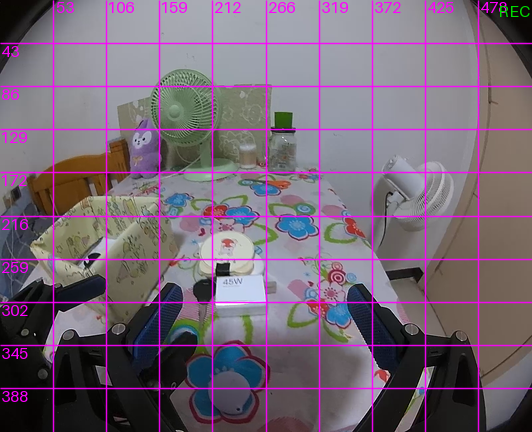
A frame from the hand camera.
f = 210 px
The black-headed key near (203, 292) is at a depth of 9.5 in.
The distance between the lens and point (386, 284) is 9.8 in.
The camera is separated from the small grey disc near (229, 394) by 5.4 in.
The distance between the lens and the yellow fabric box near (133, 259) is 7.8 in.
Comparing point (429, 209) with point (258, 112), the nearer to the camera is point (429, 209).
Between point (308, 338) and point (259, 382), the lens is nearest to point (259, 382).
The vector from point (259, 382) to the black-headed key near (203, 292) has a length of 5.1 in.
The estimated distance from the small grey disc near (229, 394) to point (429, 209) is 26.6 in.
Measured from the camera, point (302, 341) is 7.5 in away.
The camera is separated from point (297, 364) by 6.6 in.
